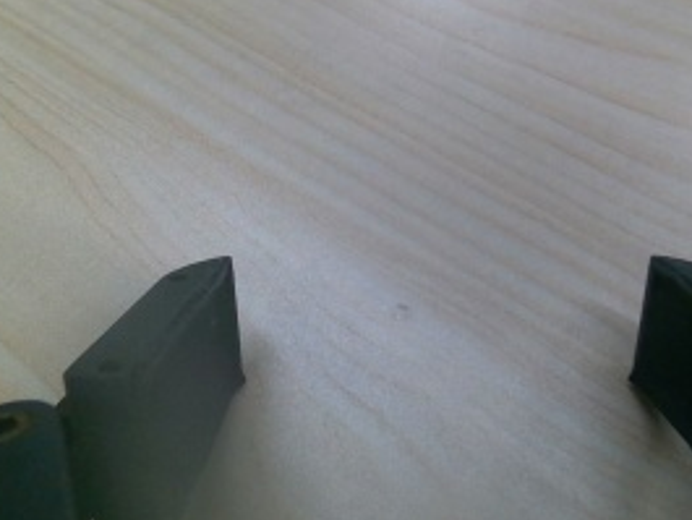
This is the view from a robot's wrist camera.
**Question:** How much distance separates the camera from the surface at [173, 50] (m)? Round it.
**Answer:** 0.15

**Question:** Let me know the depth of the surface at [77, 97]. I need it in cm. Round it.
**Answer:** 14

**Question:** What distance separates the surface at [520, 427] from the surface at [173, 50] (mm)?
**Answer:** 124

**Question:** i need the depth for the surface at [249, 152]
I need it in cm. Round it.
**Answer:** 13

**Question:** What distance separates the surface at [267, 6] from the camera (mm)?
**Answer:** 157

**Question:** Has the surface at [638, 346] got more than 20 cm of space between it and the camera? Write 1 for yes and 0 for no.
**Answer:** 0

